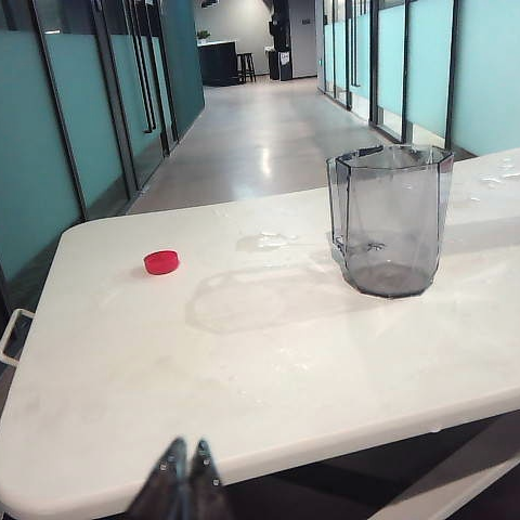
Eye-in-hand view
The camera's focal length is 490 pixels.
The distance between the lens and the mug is 35.0 centimetres.
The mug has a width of 8.5 centimetres.
